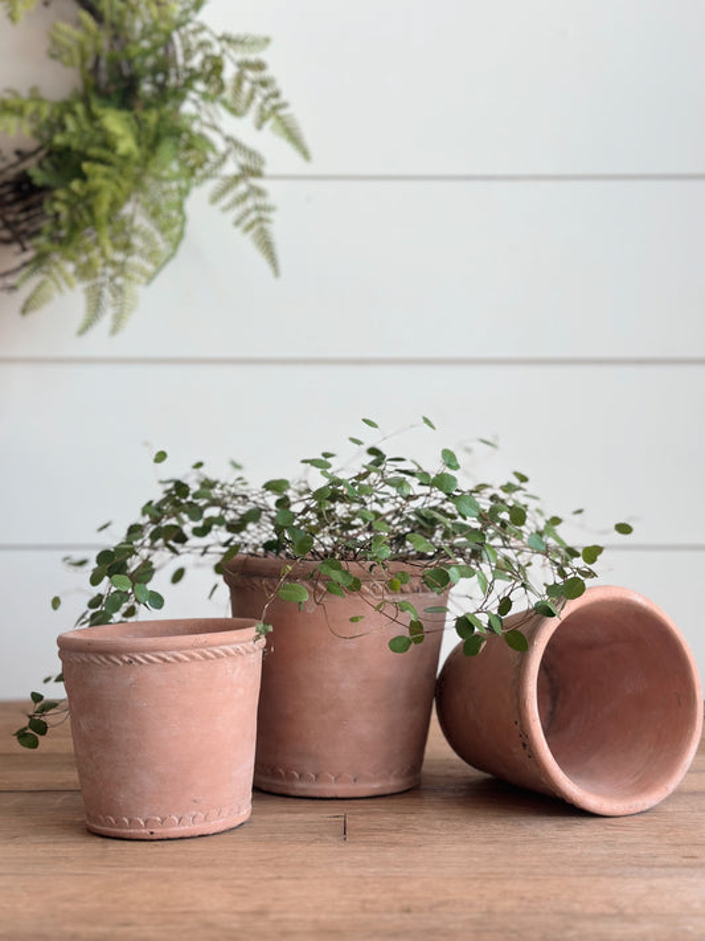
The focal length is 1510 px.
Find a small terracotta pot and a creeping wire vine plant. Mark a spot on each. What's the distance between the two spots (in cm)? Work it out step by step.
Small terracotta pot: pixel (580, 704), depth ≈ 100.8 cm
Creeping wire vine plant: pixel (344, 540), depth ≈ 93.8 cm
Offset in the image plane ≈ 19.4 cm
Depth offset = 100.8 − 93.8 = 7.0 cm
Total distance = √(offset in the image plane² + depth offset²) = √(19.4² + 7.0²) = 20.6 cm
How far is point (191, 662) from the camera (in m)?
0.869
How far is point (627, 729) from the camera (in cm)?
97.3
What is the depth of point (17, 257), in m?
1.282
